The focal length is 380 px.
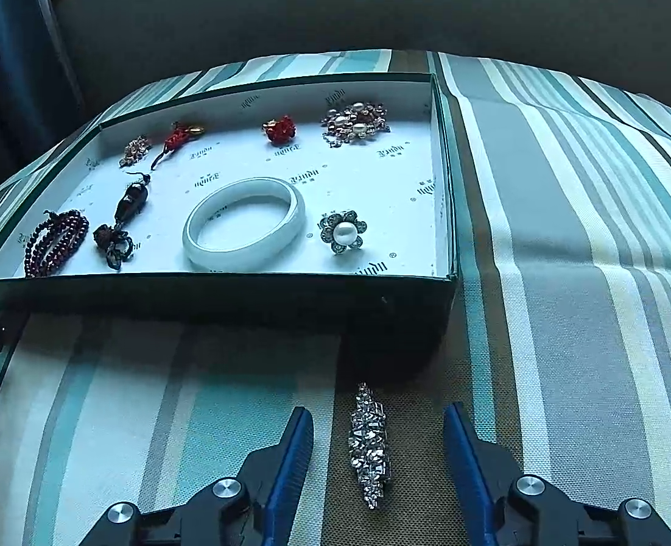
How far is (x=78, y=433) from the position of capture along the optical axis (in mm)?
133

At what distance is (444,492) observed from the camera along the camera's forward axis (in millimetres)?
102

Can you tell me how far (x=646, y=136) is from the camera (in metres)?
0.259

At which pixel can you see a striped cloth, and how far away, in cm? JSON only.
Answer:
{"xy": [648, 281], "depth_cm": 14.2}

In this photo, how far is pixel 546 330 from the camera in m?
0.136

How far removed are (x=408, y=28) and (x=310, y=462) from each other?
776 mm

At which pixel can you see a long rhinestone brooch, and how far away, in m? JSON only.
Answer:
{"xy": [371, 445], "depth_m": 0.110}

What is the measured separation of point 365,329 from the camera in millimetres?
146

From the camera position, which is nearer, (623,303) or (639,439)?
(639,439)

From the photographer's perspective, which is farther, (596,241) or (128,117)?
(128,117)

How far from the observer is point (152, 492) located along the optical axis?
0.114 meters

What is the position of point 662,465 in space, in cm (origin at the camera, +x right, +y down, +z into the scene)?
(12.5, 7.0, 8.7)

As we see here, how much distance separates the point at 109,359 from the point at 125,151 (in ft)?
0.743

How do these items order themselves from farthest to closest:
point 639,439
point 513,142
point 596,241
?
point 513,142 → point 596,241 → point 639,439

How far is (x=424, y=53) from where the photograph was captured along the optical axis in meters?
0.469

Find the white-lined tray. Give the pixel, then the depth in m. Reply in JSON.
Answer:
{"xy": [228, 293], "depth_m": 0.139}

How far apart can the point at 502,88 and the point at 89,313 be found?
44.8cm

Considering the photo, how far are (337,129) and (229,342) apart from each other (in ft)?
0.577

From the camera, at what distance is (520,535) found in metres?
0.056

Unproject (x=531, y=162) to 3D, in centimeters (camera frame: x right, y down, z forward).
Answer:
(13.0, -8.0, 22.3)

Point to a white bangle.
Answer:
(246, 224)
